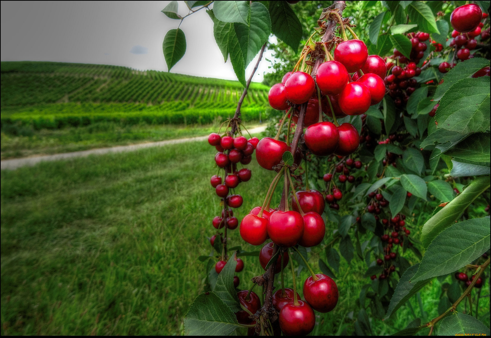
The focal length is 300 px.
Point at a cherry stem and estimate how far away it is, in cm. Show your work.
Location: (293, 278)
Edge pixels: (289, 248), (296, 305)
Size in the image = √((296 − 289)² + (305 − 248)²) = 57 px
True size ≈ 3.2 cm
Distance = focal length × true size ÷ size in the image = 300 × 3.2 ÷ 57 = 16.8 cm
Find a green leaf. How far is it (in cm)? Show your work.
Location: (228, 285)
Edge pixels: (232, 311), (233, 251)
Size in the image = √((233 − 232)² + (311 − 251)²) = 60 px
True size ≈ 3.8 cm
Distance = focal length × true size ÷ size in the image = 300 × 3.8 ÷ 60 = 19.0 cm
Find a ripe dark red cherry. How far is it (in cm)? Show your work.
Location: (321, 293)
Edge pixels: (310, 276), (331, 310)
Size in the image = √((331 − 310)² + (310 − 276)²) = 40 px
True size ≈ 2.3 cm
Distance = focal length × true size ÷ size in the image = 300 × 2.3 ÷ 40 = 17.2 cm
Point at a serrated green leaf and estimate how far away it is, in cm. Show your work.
Location: (405, 290)
Edge pixels: (385, 319), (418, 264)
Size in the image = √((418 − 385)² + (319 − 264)²) = 64 px
True size ≈ 4.5 cm
Distance = focal length × true size ÷ size in the image = 300 × 4.5 ÷ 64 = 21.1 cm
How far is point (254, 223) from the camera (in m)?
0.169
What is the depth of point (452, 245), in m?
0.153
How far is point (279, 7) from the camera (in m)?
0.261
